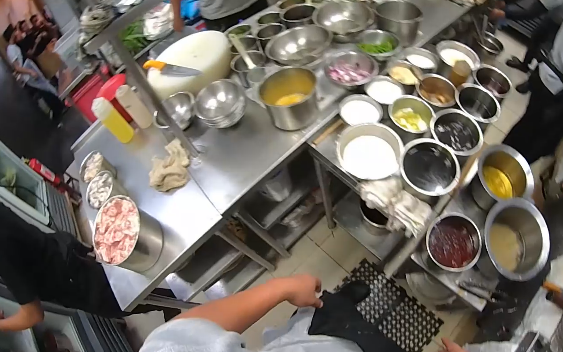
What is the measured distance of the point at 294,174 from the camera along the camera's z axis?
1.064m

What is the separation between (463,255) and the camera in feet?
2.421

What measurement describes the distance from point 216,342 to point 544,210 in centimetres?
132.5

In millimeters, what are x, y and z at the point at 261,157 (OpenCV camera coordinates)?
(-59, -54, 808)

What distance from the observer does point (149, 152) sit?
890mm

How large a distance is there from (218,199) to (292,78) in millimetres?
405

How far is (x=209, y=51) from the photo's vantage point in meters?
0.966

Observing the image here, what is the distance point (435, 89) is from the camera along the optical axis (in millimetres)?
765

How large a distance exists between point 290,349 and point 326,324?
26.7cm

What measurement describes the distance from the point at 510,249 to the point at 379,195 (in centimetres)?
67.2

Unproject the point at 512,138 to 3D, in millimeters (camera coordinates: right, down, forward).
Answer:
(1279, -198, 1099)

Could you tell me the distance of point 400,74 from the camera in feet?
2.670

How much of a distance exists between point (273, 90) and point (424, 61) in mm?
552

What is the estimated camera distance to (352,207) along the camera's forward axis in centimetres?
123.6

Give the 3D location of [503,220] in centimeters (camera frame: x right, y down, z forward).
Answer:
(84.6, 18.7, 77.9)

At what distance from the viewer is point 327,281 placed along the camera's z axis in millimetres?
1307

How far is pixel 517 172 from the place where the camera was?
30.82 inches
